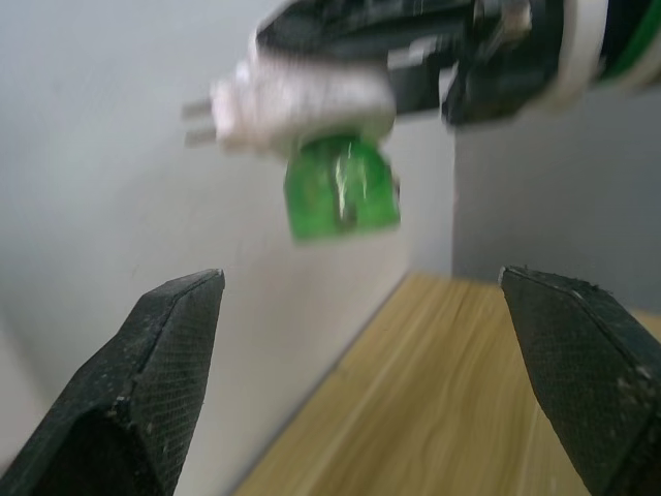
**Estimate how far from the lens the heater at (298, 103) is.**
11.5 cm from the camera.

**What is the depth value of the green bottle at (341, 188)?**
The camera is 12.3 cm from the green bottle at (341, 188).

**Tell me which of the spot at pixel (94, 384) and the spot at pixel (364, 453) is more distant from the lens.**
The spot at pixel (364, 453), by depth.

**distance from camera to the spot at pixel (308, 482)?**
33.8 cm.

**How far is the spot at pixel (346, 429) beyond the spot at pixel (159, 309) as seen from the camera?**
Roughly 30.5 cm farther from the camera.

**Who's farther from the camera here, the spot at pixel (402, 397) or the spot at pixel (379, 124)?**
The spot at pixel (402, 397) is further away.

